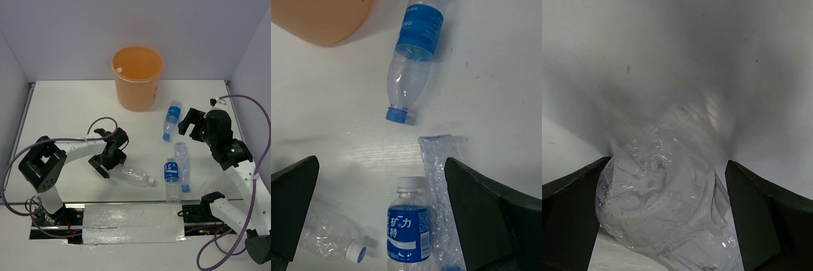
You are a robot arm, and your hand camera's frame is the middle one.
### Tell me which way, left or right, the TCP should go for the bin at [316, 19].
For the bin at [316, 19], it's left.

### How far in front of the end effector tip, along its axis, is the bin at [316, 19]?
29.6 centimeters more.

